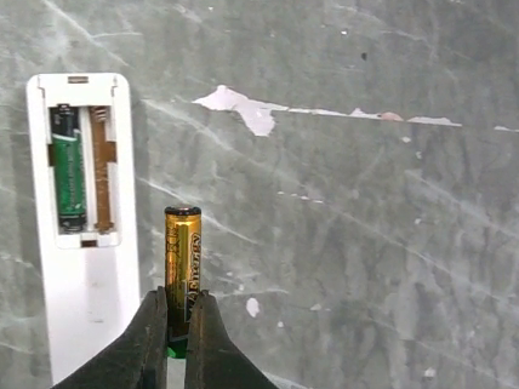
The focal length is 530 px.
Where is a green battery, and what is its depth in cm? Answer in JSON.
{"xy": [67, 147], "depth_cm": 18.5}
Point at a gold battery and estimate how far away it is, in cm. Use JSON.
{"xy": [181, 216], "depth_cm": 13.9}
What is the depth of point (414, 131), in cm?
22.3
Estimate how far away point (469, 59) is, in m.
0.220
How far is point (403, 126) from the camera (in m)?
0.222
